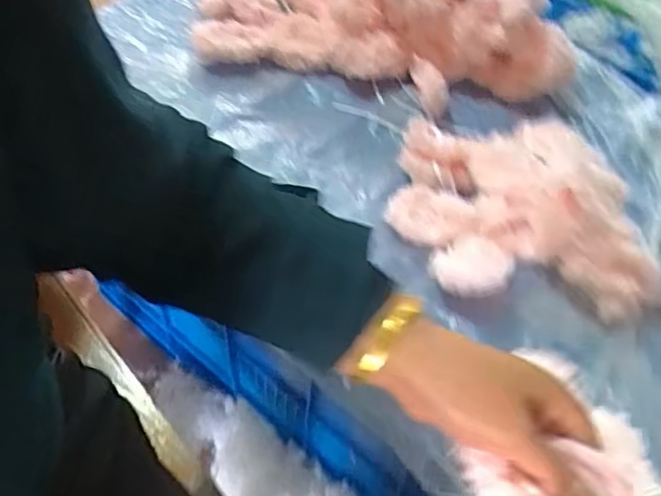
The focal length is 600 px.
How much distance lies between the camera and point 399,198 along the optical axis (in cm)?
59.2

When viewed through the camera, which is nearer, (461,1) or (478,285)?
(478,285)

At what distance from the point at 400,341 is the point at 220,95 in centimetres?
43.0

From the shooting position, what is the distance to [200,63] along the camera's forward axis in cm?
69.6

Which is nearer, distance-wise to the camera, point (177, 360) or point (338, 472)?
point (338, 472)

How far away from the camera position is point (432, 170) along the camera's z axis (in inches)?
24.32

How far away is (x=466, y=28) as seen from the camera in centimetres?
68.9

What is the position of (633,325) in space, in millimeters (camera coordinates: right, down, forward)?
(269, 68, 541)

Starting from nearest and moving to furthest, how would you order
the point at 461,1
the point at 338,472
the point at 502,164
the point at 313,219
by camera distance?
the point at 313,219, the point at 502,164, the point at 461,1, the point at 338,472

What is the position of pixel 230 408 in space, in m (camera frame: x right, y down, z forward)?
(-0.148, 0.237, 0.930)

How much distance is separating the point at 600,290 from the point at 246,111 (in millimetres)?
408

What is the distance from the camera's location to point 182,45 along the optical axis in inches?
27.82

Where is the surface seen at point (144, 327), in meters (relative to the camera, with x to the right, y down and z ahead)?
(-0.307, 0.129, 1.022)

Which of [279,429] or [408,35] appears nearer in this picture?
[408,35]

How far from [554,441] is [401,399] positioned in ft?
0.284

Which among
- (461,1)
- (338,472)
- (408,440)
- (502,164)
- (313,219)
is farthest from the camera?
(338,472)

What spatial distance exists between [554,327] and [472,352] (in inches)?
9.89

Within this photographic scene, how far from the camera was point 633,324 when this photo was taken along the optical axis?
540mm

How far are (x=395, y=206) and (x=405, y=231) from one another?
2.6cm

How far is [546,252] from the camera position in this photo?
56.9 centimetres

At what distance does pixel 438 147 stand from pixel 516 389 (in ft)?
1.124

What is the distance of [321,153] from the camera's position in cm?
64.9

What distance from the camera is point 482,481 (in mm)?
343
